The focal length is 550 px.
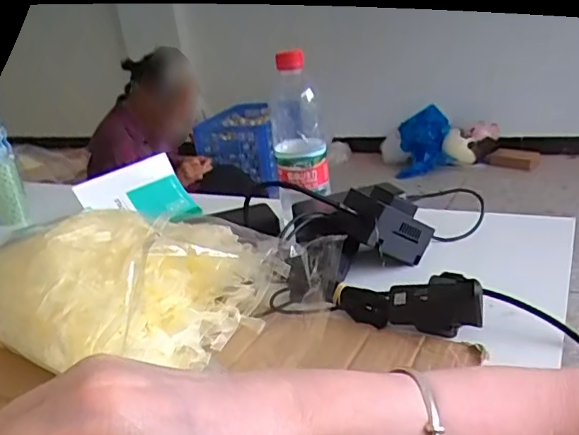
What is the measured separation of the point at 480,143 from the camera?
2.798 meters

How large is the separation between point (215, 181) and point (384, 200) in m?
1.406

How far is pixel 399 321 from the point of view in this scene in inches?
17.84

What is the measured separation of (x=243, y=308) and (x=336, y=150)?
8.270 ft

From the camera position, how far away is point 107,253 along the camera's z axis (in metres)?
0.492

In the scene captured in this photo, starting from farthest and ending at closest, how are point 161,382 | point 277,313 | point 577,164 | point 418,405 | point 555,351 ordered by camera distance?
1. point 577,164
2. point 277,313
3. point 555,351
4. point 418,405
5. point 161,382

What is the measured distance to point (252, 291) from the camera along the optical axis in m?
0.476

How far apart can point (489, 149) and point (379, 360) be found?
8.280 ft

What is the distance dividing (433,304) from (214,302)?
183 millimetres

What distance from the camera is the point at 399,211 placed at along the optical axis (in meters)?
0.549

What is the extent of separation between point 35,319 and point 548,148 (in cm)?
255.6

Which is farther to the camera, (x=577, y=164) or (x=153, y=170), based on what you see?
(x=577, y=164)

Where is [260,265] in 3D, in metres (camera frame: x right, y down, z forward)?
(-0.025, 0.042, 0.482)

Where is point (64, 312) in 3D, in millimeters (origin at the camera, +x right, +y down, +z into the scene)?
(-173, 73, 420)

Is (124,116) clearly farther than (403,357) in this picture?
Yes

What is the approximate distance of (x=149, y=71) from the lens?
1678 mm

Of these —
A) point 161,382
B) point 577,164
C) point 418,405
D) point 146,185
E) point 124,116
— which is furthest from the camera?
point 577,164

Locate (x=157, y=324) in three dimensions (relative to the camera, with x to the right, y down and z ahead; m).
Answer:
(-0.109, 0.088, 0.453)

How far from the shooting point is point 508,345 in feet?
1.408

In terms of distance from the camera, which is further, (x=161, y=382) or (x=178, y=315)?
(x=178, y=315)

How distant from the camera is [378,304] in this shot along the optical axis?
1.573 feet

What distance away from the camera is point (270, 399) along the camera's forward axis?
0.212m

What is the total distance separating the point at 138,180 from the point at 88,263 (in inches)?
11.71
